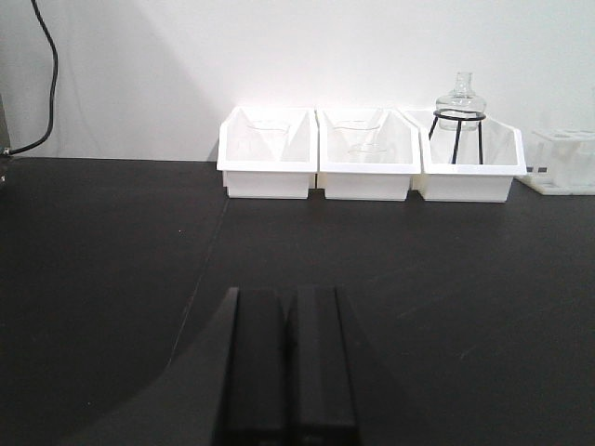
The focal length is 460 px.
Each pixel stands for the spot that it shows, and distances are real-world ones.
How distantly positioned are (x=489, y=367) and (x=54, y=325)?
0.368m

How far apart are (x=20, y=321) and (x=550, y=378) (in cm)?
44.3

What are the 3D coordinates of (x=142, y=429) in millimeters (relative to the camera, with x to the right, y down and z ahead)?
(-20, 32, 65)

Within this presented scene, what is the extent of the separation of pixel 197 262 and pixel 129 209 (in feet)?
0.639

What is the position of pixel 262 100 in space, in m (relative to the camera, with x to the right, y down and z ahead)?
(-0.042, -0.190, 0.857)

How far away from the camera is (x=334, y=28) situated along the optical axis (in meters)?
0.811

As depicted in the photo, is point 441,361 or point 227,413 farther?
point 441,361

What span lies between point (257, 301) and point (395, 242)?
19.26 inches

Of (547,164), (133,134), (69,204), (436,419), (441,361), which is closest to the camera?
(436,419)

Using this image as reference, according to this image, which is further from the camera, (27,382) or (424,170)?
(424,170)

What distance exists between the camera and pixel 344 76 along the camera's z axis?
84.2cm

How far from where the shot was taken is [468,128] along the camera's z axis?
28.08 inches

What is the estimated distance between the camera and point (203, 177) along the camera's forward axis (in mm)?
800

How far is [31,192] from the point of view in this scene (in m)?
0.710

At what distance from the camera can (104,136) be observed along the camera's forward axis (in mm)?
873

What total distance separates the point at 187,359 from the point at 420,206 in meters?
0.642

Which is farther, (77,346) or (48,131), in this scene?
(48,131)

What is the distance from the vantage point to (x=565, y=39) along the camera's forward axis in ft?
2.691

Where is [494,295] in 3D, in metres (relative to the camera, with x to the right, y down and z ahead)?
(0.211, 0.093, 0.470)

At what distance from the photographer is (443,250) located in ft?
1.834

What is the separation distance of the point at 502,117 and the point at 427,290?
53.9 cm

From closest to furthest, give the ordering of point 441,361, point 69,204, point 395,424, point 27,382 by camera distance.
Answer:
point 395,424, point 27,382, point 441,361, point 69,204

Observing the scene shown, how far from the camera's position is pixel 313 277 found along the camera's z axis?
0.496 m
